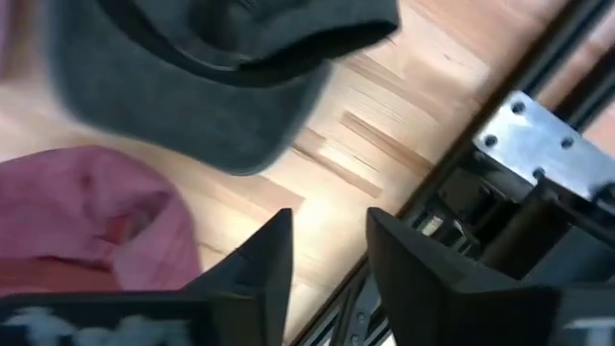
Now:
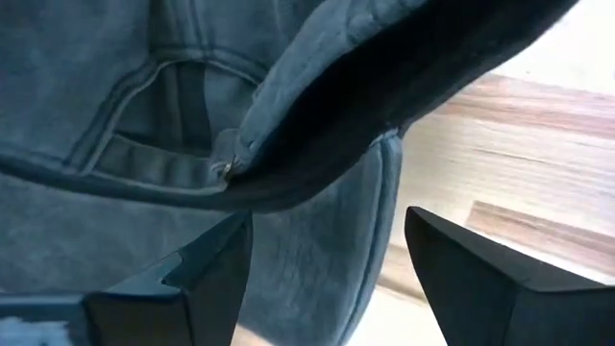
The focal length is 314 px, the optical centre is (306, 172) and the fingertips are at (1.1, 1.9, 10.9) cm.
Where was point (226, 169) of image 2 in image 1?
[241, 59]
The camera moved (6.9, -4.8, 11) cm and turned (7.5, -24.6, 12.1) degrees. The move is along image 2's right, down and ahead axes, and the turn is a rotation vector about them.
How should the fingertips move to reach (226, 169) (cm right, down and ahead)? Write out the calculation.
Same point in image 1: (241, 59)
Lens distortion: small
Corrected for the turn = (241, 59) rotated by (-7.5, 24.6, -12.1) degrees = (360, 106)
Parallax in x = 360 - 226 = 134 px
Pixels from centre = 360 - 306 = 54 px
Depth = (focal length * move right - pixels from centre * move ahead) / parallax = (314 * 6.9 - 54 * 11) / 134 = (2166.6 - 594) / 134 = 1572.6 / 134 = 11.7 cm
Right of the camera = (x - centre x) * depth / focal length = (226 - 306) * 11.7 / 314 = -3.0 cm
Down from the camera = (y - centre y) * depth / focal length = (169 - 172) * 11.7 / 314 = -0.1 cm
From the fingertips = (right, down, depth) - fingertips = (-3.0, -0.1, 11.7) - (1.1, 1.9, 10.9) = (-4.1, -2.0, 0.8) cm
Between the fingers? maybe
